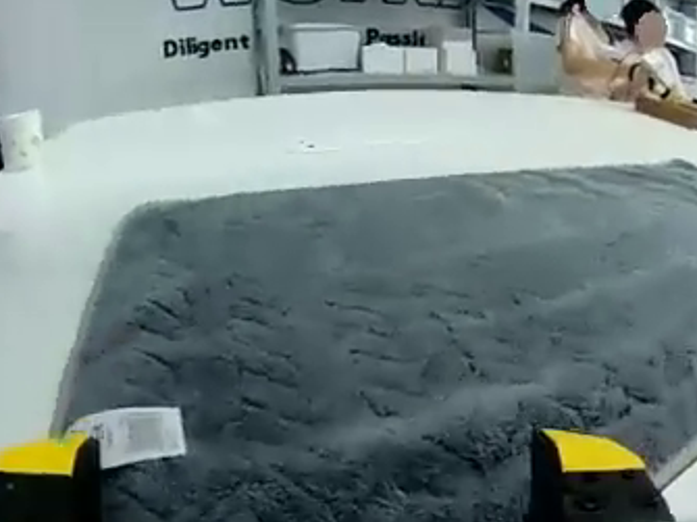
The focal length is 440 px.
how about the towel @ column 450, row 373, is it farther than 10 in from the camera No
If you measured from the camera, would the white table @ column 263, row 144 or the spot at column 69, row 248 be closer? The spot at column 69, row 248
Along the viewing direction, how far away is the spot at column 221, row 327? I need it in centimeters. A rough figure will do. 20 cm
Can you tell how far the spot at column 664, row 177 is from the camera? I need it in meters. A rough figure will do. 0.45 m
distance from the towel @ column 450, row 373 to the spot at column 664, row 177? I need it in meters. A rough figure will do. 0.47 m
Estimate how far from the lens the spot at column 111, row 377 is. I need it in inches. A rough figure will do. 7 in
